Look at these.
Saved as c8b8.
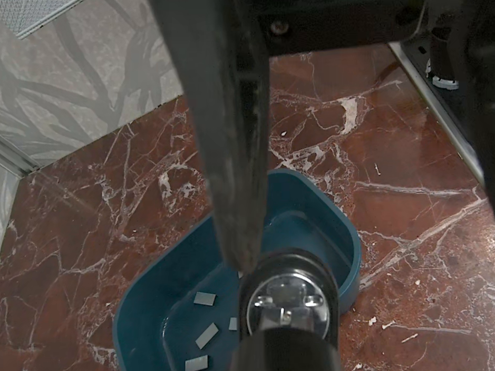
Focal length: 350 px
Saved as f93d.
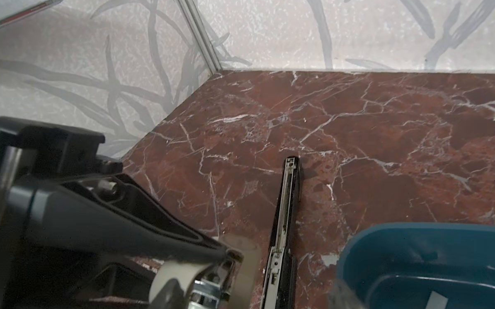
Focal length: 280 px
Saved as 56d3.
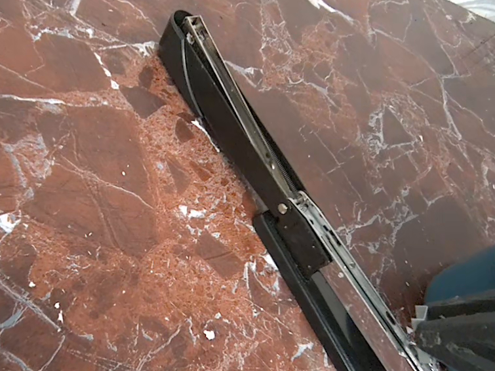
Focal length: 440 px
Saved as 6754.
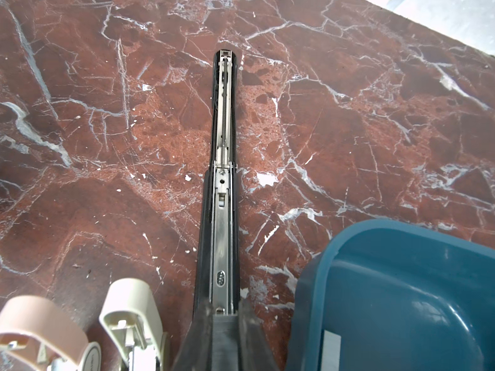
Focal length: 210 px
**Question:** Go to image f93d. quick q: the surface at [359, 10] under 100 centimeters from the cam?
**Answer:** yep

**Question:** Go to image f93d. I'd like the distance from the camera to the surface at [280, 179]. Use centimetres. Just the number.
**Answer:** 43.9

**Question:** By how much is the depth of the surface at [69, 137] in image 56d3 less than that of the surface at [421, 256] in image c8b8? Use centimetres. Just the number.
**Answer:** 8.1

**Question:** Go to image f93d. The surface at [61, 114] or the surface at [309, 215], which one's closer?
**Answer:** surface at [309, 215]

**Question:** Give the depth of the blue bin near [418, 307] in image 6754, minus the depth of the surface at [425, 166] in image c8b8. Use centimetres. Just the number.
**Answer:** -19.4

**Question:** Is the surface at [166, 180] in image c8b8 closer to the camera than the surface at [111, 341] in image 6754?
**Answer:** nope

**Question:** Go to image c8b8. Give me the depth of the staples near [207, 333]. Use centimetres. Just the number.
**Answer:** 37.8

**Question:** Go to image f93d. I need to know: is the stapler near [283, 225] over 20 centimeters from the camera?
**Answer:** yep

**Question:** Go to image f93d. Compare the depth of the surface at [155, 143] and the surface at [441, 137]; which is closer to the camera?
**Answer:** surface at [441, 137]

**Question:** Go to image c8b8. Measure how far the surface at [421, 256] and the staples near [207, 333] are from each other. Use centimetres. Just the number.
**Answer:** 23.6

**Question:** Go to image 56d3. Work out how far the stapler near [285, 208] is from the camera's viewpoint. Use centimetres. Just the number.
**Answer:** 29.4

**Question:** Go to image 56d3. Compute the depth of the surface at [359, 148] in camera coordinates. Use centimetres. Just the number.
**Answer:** 42.3

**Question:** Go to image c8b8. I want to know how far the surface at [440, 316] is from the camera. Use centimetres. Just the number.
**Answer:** 29.1

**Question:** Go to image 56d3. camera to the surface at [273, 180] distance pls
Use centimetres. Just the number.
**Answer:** 29.4

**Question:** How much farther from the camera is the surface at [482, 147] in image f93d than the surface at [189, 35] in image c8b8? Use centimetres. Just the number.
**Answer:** 27.7

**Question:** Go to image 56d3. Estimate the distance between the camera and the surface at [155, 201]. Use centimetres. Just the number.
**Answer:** 26.3

